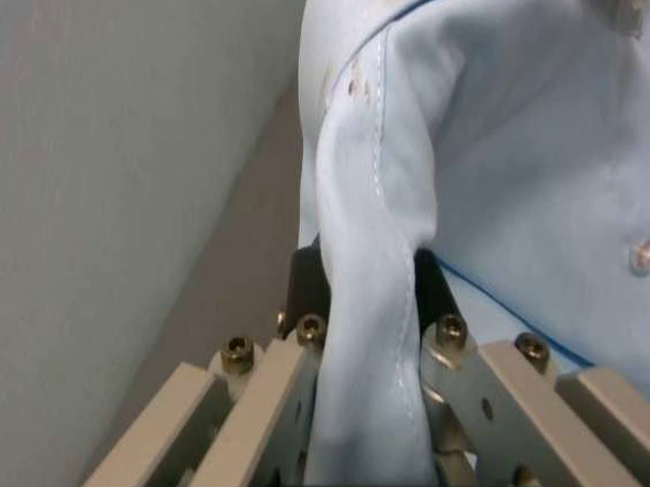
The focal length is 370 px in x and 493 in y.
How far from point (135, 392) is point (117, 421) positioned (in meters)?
0.033

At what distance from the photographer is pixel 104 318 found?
45.8 cm

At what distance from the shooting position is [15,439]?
0.387 meters

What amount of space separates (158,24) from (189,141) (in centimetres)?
12.2

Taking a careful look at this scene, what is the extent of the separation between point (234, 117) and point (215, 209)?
124 mm

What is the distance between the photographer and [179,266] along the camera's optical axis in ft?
1.779

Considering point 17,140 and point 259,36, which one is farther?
point 259,36

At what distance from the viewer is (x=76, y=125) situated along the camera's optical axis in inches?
16.25

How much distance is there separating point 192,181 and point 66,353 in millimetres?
235

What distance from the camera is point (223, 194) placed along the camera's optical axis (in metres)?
0.604

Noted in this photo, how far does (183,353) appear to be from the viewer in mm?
489

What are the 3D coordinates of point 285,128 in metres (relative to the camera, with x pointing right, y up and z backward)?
(-0.070, 0.152, -0.655)

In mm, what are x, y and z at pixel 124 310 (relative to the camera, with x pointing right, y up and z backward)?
(-263, -66, -478)

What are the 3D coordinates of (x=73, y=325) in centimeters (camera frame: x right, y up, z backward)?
(-29.6, -7.2, -42.8)

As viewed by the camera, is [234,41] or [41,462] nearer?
[41,462]

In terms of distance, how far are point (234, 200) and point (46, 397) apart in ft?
1.027

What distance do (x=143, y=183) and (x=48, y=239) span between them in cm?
12.3

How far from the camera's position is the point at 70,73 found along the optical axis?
405 millimetres

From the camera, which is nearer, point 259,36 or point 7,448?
point 7,448

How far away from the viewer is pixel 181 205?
54.0 centimetres

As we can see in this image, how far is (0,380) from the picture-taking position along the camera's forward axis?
37.2 cm
